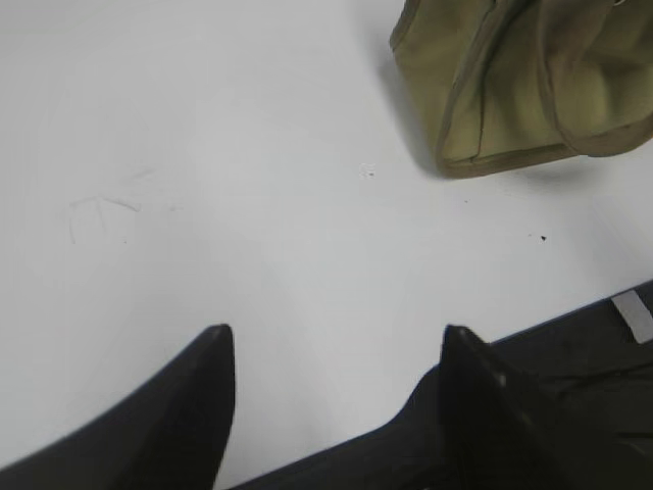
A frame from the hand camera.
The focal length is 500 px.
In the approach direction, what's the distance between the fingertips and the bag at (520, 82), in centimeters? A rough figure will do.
about 26 cm
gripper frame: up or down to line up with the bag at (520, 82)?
up
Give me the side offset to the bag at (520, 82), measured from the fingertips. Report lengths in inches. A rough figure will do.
right by 5 in
